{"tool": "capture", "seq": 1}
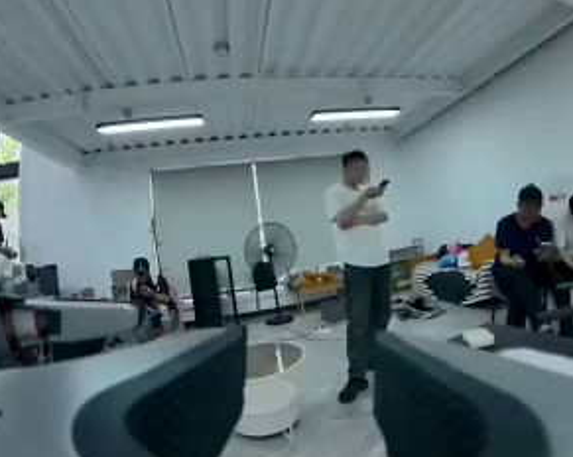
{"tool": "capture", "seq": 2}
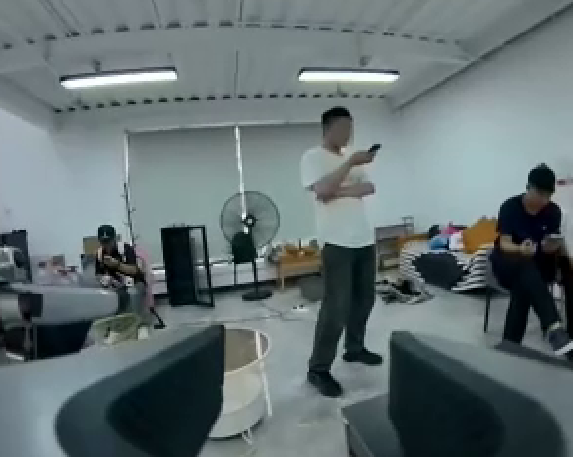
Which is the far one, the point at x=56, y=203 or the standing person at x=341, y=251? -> the point at x=56, y=203
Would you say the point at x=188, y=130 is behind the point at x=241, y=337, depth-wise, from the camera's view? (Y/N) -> Y
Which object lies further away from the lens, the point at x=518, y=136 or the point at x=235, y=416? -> the point at x=518, y=136
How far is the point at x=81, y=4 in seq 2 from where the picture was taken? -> 5.9 ft
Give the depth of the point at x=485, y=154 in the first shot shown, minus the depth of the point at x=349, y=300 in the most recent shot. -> 5.5 ft
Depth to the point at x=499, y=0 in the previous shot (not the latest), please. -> 6.0 ft
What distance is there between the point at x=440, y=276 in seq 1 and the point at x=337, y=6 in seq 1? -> 11.7 ft
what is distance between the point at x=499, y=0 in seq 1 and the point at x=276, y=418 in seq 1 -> 12.3 ft
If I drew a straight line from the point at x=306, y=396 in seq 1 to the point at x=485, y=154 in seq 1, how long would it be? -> 12.1 ft
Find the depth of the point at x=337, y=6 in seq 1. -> 6.5 ft
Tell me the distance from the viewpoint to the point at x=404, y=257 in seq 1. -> 17.2 ft
